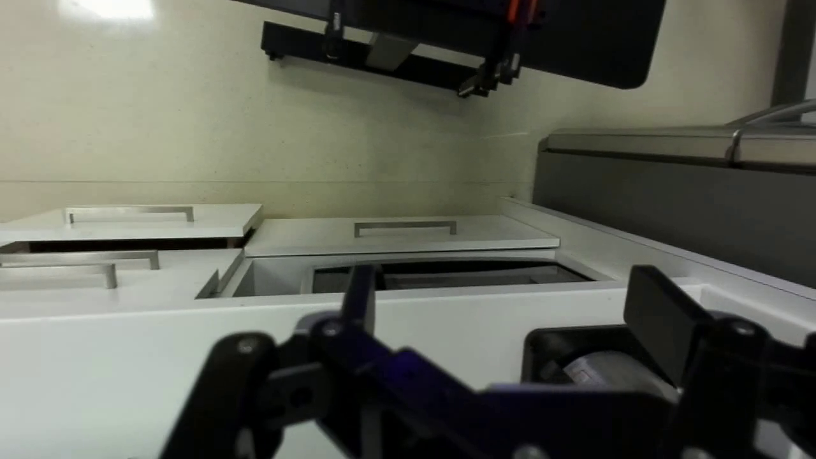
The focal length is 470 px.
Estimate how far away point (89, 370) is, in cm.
51.9
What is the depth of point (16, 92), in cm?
121.9
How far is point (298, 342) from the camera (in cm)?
11.8
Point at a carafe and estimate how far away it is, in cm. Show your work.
Pixel: (615, 372)
Edge pixels: (570, 363), (664, 380)
Apparent span = sqrt((664 - 570)**2 + (380 - 363)**2) = 96 px
Actual span ~ 11.4 cm
Depth = focal length * actual span / apparent span = 470 * 11.4 / 96 = 55.8 cm
